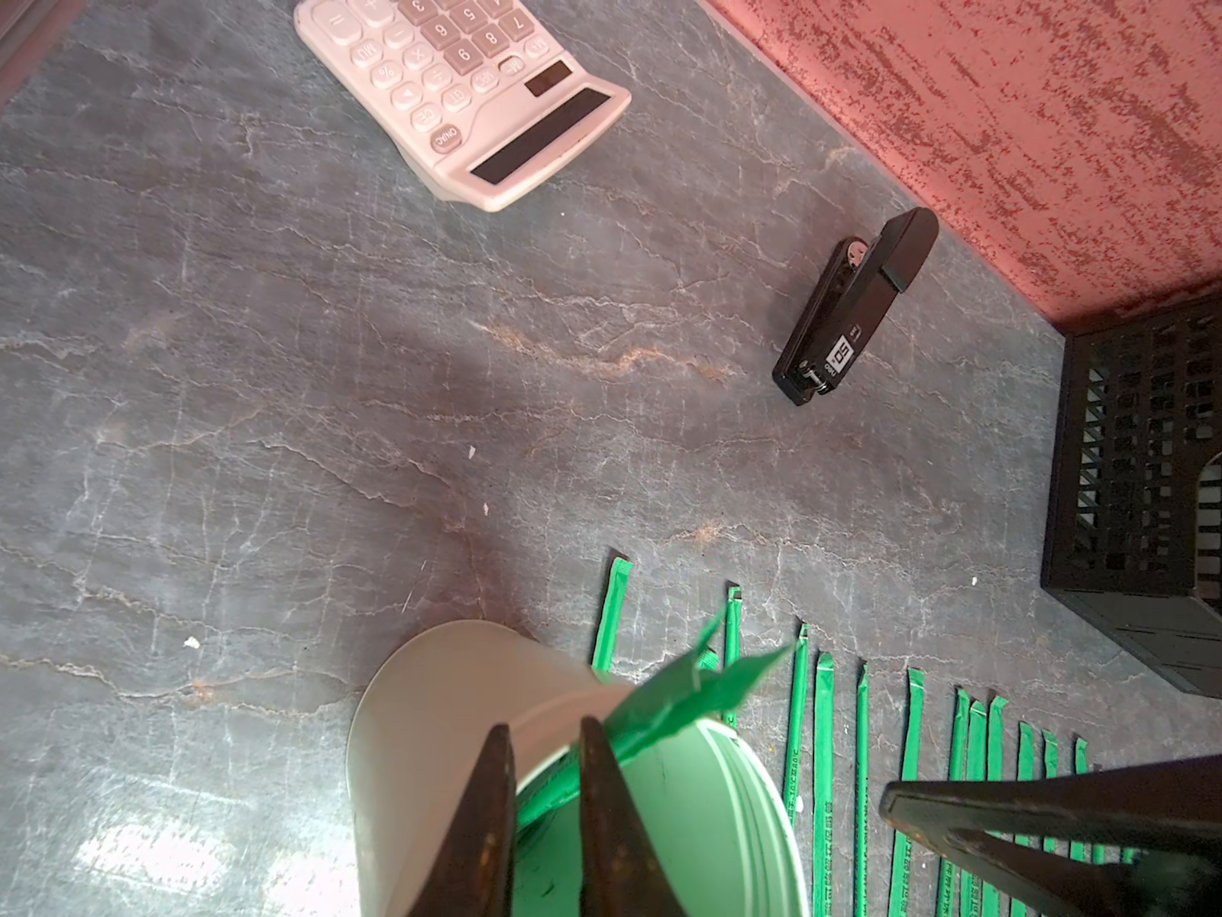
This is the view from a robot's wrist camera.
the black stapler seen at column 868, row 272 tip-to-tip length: 0.15 metres
